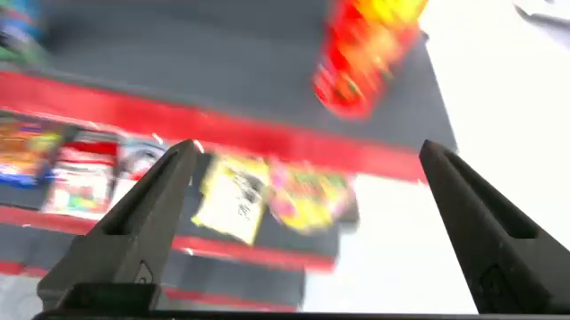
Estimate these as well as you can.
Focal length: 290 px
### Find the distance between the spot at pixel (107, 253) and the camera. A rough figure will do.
Somewhere near 3 inches.

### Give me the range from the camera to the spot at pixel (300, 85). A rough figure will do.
The spot at pixel (300, 85) sits about 13 inches away.

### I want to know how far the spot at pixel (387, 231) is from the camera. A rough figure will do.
About 51 inches from the camera.

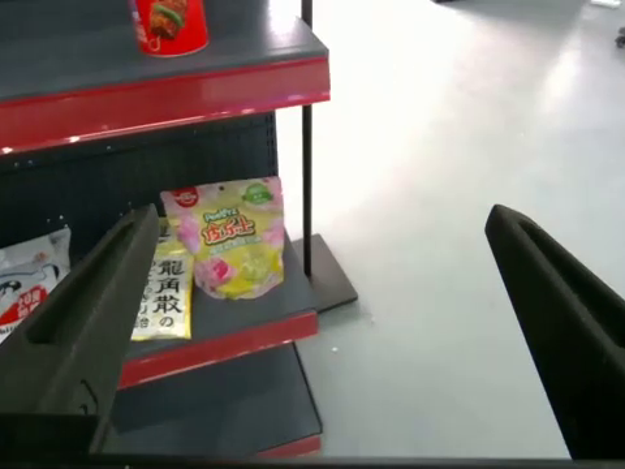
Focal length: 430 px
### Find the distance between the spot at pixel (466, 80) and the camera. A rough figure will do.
Somewhere near 94 inches.

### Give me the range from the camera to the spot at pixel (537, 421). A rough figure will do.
The spot at pixel (537, 421) sits about 43 inches away.

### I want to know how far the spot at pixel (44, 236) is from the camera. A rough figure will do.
About 30 inches from the camera.

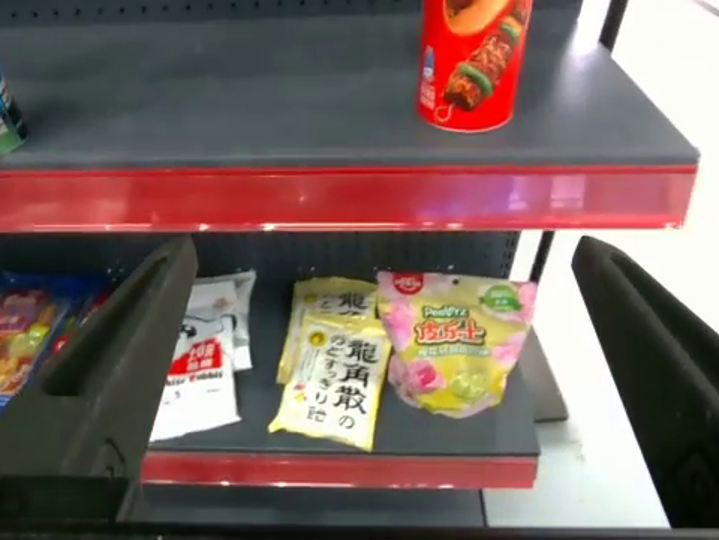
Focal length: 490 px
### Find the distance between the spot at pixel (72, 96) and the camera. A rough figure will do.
Somewhere near 15 inches.

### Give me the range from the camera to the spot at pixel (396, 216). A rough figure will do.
The spot at pixel (396, 216) sits about 12 inches away.

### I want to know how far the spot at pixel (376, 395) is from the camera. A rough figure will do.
About 25 inches from the camera.

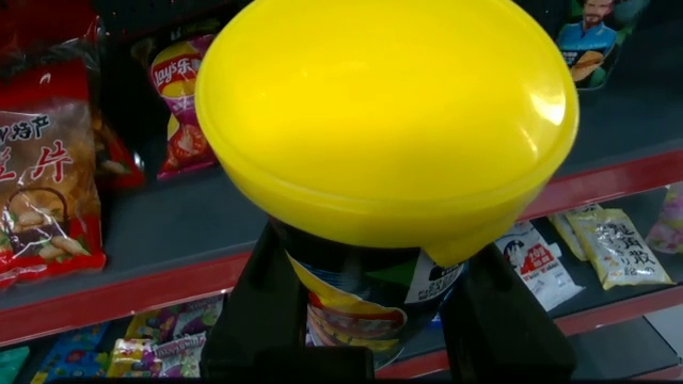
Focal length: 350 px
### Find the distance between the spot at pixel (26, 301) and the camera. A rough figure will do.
Somewhere near 14 inches.

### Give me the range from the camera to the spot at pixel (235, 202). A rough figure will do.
The spot at pixel (235, 202) sits about 16 inches away.

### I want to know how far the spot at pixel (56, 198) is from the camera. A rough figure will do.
About 15 inches from the camera.

